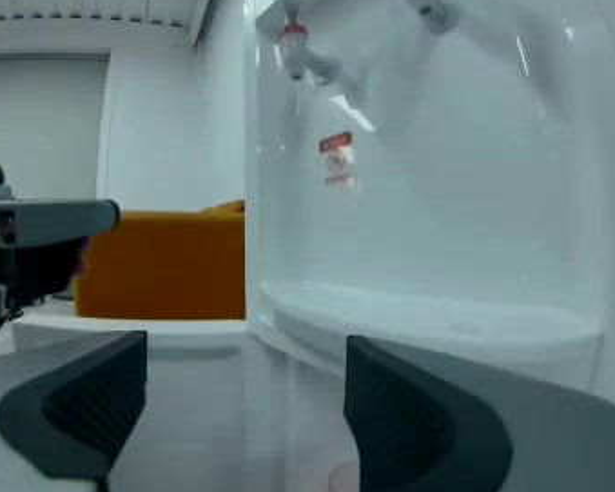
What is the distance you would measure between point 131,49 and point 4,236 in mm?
3510

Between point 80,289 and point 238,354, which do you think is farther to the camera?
point 80,289

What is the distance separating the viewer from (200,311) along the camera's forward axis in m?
0.59

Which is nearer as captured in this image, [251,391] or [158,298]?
[251,391]

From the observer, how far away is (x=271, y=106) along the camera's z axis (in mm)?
273

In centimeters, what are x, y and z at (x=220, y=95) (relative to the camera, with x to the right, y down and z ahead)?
(-68.8, -124.8, 197.6)

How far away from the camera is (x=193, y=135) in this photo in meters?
2.61

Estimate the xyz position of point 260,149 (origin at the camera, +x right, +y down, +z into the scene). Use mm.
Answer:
(-48, -101, 274)

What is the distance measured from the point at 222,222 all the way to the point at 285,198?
370 millimetres

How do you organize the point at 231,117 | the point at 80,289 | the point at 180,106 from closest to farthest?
the point at 80,289 < the point at 231,117 < the point at 180,106

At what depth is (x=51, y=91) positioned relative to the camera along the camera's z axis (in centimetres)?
198.3

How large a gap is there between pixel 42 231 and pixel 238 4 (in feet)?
7.62

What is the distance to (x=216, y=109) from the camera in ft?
6.83

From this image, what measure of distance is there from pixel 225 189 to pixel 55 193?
7.018ft

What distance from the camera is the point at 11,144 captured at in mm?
1838

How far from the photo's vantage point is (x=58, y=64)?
196.5 centimetres

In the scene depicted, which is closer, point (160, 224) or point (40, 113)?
point (160, 224)

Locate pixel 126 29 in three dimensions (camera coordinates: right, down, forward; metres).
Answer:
(-2.012, -2.497, 2.123)

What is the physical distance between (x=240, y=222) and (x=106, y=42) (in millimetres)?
3357

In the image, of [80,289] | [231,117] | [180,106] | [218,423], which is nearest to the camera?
[218,423]

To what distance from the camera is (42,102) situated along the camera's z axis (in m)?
1.95

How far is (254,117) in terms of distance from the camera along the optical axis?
0.890 ft

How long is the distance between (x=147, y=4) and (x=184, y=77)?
946mm
